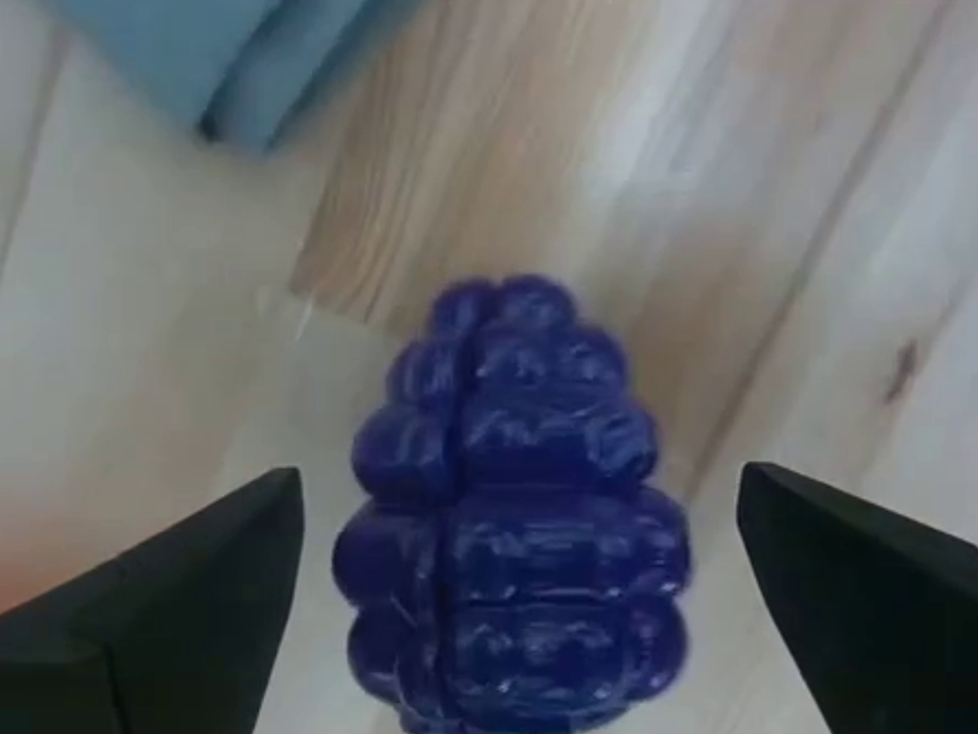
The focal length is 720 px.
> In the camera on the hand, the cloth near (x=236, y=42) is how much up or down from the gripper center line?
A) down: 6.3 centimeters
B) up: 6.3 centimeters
B) up: 6.3 centimeters
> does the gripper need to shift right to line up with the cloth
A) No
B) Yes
A) No
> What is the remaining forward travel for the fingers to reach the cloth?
0.6 centimeters.
